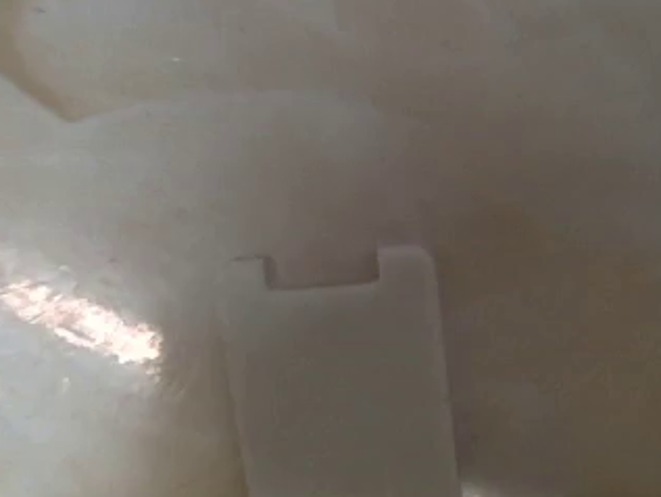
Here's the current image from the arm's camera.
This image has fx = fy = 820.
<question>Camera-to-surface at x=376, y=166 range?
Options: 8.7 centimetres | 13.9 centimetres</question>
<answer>8.7 centimetres</answer>
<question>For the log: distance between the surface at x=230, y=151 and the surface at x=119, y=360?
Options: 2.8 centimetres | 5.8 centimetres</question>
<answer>2.8 centimetres</answer>
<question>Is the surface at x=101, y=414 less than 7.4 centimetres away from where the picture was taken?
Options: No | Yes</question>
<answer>No</answer>
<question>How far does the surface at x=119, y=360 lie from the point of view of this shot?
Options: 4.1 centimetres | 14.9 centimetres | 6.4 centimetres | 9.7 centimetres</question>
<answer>9.7 centimetres</answer>
